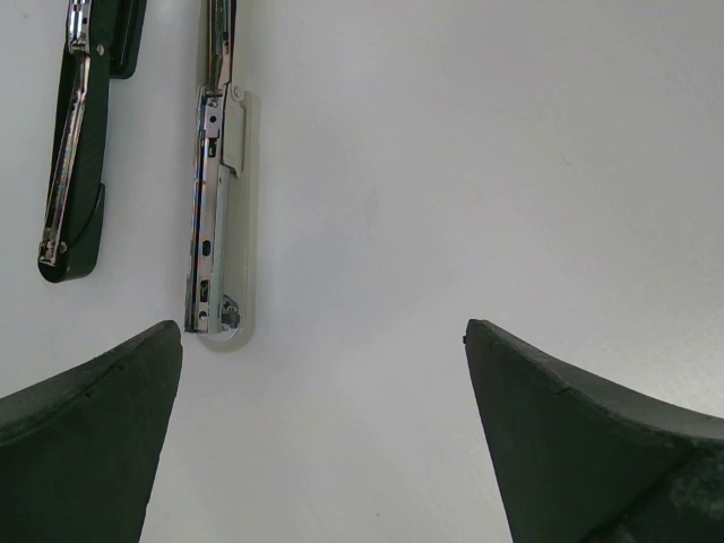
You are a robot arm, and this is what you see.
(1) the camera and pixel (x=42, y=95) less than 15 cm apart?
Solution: no
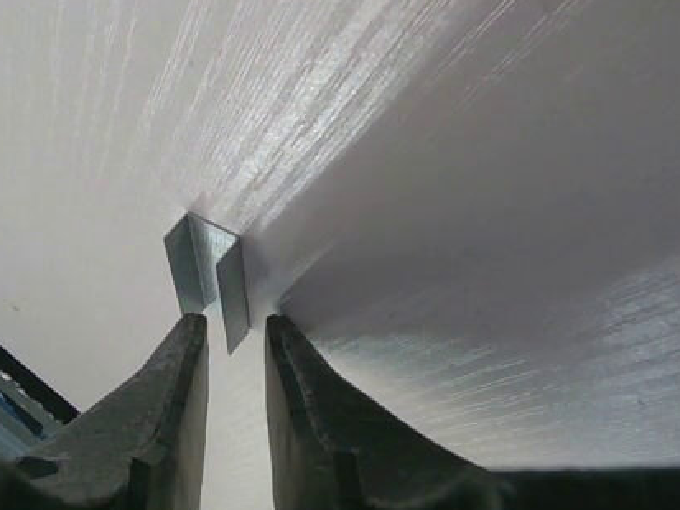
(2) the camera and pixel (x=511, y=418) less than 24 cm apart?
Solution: yes
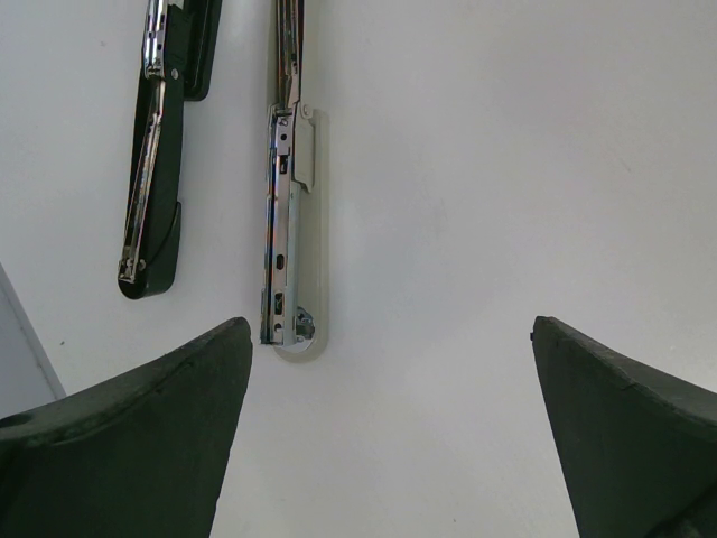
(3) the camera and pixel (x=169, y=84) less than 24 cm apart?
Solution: no
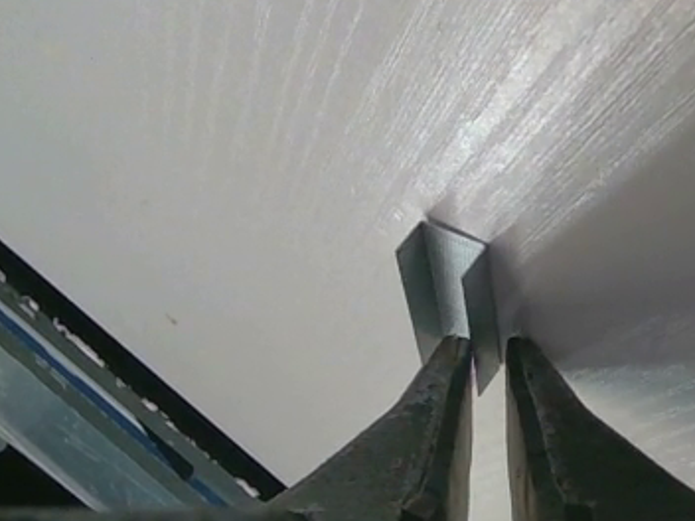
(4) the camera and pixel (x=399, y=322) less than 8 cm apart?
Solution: no
